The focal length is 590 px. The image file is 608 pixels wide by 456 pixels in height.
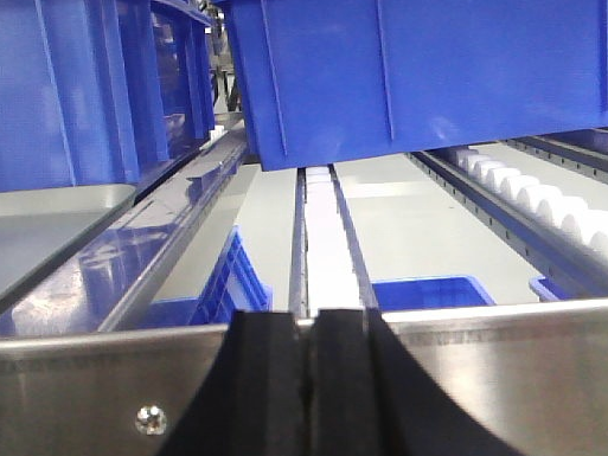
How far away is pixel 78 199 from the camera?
1.340 feet

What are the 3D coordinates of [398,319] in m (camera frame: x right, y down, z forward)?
(0.028, 0.027, 0.176)

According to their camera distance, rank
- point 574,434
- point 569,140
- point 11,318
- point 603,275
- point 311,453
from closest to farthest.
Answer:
point 311,453
point 574,434
point 11,318
point 603,275
point 569,140

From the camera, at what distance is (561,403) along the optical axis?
169 millimetres

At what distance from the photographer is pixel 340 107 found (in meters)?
0.532

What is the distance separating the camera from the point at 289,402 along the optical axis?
8.5 cm

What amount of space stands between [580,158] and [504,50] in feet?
0.486

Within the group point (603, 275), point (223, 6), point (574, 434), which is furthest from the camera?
point (223, 6)

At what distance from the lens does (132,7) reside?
0.470 m

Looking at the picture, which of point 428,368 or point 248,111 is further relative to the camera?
point 248,111

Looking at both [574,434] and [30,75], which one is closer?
[574,434]

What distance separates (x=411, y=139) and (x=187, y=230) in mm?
270

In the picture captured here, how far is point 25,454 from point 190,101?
599mm

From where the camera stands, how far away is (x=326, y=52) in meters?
0.516

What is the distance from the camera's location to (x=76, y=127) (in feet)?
1.339

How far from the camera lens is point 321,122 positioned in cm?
53.7

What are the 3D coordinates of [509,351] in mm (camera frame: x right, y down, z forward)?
(58, 35, 169)

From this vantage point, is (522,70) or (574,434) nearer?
(574,434)

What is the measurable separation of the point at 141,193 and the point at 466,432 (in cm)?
40.3

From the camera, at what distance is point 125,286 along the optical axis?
253 millimetres

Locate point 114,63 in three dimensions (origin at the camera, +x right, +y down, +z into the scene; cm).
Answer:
(-13.7, -12.0, 41.8)

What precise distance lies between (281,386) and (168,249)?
9.07 inches

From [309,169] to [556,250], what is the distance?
250 millimetres
